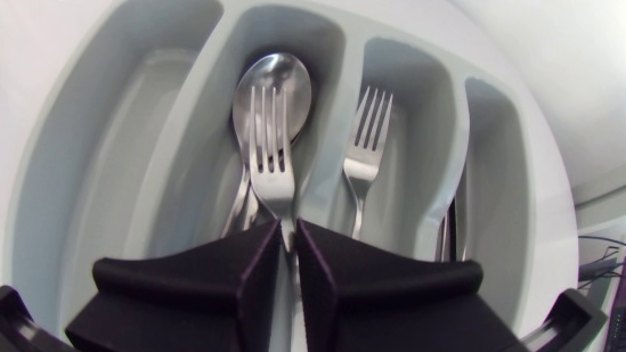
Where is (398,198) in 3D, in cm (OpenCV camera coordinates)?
(5.1, 1.4, 15.0)

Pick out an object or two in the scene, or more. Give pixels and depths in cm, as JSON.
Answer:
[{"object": "organizer", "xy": [184, 114], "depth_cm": 9.3}, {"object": "knife", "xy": [446, 234], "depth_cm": 15.3}, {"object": "spoon", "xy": [274, 74], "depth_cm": 13.9}, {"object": "fork", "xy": [268, 137], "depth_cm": 13.4}]

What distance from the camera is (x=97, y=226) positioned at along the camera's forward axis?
11.5 centimetres

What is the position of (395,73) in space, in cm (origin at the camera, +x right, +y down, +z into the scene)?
(4.9, -5.9, 13.9)

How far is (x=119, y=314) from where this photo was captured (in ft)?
0.127

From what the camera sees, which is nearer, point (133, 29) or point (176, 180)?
point (176, 180)

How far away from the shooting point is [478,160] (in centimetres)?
16.5

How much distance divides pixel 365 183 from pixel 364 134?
0.092 feet

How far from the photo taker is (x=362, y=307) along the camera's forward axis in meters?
0.049

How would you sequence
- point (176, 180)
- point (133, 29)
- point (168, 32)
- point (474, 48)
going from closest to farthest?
1. point (176, 180)
2. point (133, 29)
3. point (168, 32)
4. point (474, 48)

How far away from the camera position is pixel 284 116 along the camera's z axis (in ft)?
0.446

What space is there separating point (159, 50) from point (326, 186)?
0.156 metres

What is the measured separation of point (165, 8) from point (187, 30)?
23mm

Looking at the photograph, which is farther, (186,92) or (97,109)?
(97,109)

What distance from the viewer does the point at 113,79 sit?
124mm

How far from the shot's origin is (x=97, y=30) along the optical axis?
93 mm

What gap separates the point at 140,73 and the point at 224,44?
94mm

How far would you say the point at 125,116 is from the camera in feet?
0.450
